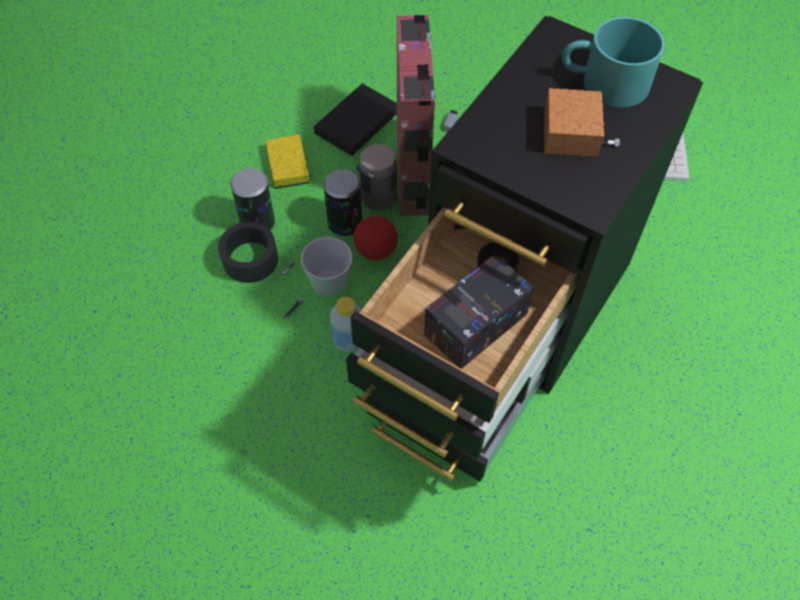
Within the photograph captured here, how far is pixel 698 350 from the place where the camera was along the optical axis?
1497 mm

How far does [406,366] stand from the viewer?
1.139 metres

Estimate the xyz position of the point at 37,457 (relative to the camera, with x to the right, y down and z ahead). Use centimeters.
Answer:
(-58.1, 25.2, 139.1)

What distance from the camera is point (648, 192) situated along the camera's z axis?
1.277 meters

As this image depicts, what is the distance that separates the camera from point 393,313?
121.0 cm

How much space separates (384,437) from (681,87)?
0.673m

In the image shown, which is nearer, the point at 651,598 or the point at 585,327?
the point at 651,598

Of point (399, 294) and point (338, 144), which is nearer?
point (399, 294)

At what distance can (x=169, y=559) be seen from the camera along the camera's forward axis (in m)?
1.306

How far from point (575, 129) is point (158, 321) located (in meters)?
0.812

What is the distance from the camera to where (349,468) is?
1.383 meters

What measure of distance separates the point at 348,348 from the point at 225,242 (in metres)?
0.300

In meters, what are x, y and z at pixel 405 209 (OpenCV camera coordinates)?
(0.010, -0.170, 1.631)

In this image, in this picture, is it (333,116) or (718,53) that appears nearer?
(333,116)

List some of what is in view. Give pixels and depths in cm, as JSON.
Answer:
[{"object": "box", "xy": [477, 311], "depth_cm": 112.9}, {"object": "bottle", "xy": [343, 324], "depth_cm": 142.4}]

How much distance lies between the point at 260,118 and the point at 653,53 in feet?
2.863

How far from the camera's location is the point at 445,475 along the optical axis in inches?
52.02

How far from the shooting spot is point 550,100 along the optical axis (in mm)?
1133
